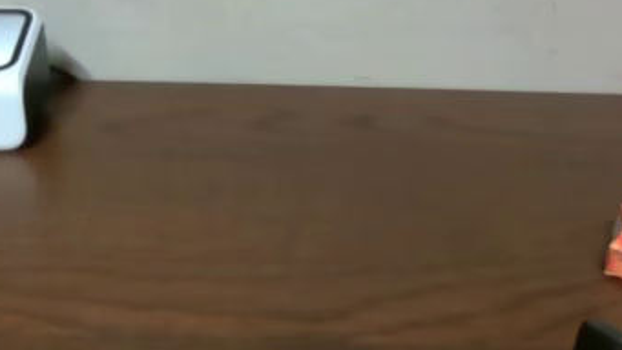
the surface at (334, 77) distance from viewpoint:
61.4 centimeters.
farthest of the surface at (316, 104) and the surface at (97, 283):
The surface at (316, 104).
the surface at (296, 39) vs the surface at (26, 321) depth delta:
27.6 centimeters.
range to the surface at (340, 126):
53.8 centimeters.
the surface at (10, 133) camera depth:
45.1 centimeters.
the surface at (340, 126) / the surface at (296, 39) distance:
11.3 centimeters.
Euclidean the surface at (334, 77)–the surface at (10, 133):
31.6 centimeters.
